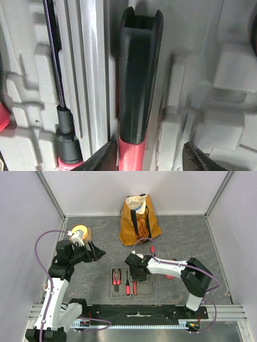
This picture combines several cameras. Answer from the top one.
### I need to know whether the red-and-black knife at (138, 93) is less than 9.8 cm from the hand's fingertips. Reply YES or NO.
YES.

